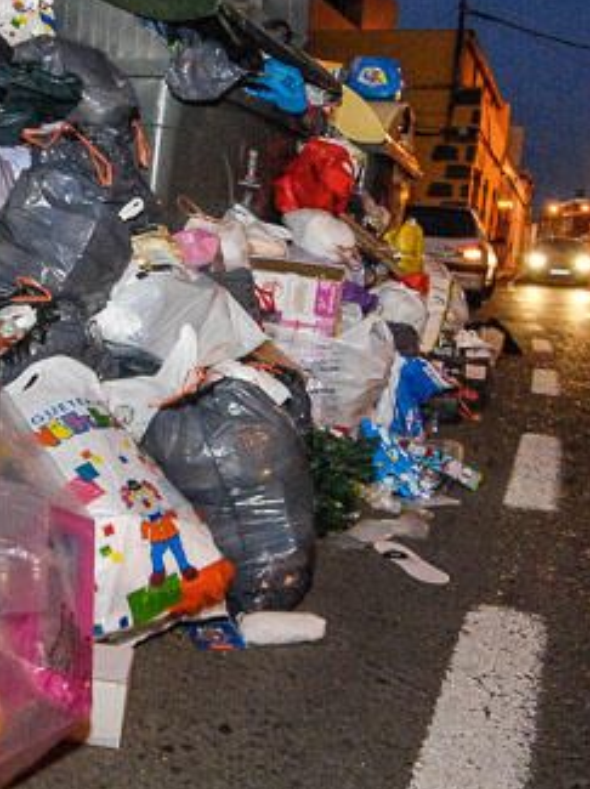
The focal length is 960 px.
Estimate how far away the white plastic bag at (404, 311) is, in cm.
510.5
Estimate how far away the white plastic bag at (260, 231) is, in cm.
455.1
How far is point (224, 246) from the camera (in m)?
4.109
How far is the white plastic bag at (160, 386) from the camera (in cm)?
278.9
